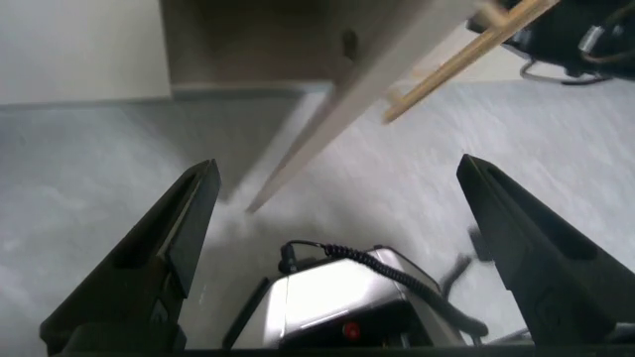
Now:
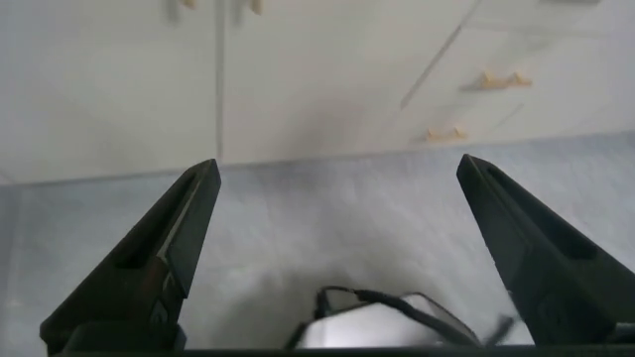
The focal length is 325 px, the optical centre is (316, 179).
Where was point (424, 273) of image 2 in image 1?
[392, 215]
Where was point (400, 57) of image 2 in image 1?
out of view
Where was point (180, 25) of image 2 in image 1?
out of view
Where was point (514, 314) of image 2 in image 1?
[472, 253]
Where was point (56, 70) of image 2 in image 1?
out of view
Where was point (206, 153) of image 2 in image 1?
[152, 83]
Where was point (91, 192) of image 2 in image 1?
[14, 125]
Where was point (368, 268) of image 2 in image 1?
[337, 210]
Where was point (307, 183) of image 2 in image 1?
[274, 120]
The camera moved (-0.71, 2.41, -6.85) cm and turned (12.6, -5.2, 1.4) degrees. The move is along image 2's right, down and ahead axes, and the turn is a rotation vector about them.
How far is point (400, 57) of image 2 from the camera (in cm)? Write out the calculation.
Match in image 1: out of view, so can't triangulate
Estimated depth: about 54.7 cm
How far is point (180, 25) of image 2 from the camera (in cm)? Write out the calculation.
Match in image 1: out of view, so can't triangulate
Estimated depth: about 39.3 cm
